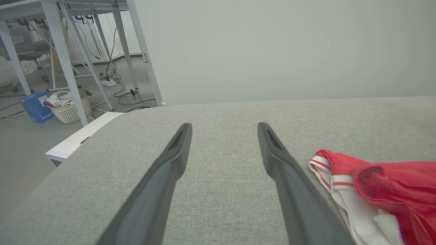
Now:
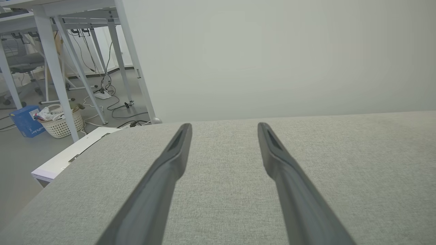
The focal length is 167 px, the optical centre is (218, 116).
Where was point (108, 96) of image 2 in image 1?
[113, 83]
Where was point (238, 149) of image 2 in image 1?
[244, 126]
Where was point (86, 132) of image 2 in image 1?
[93, 118]
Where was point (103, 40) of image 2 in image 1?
[107, 26]
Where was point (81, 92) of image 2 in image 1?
[87, 79]
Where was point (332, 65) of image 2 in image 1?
[339, 49]
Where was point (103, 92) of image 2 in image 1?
[108, 79]
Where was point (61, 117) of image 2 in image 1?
[69, 103]
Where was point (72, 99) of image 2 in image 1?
[79, 86]
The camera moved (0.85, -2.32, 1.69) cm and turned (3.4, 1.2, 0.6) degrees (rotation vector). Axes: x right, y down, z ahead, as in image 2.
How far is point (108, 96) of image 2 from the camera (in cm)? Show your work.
Match in image 1: (113, 83)
Lens distortion: small
With the camera's turn undone = (113, 83) rotated by (-3.4, -1.2, -0.6) degrees = (109, 94)
Parallax in y = 94 - 96 = -2 px, too small to triangulate
Depth ~ 181.0 cm
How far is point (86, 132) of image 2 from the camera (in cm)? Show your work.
Match in image 1: (93, 118)
Lens distortion: small
With the camera's turn undone = (93, 118) rotated by (-3.4, -1.2, -0.6) degrees = (87, 129)
Parallax in y = 129 - 132 = -3 px, too small to triangulate
Depth ~ 117.7 cm
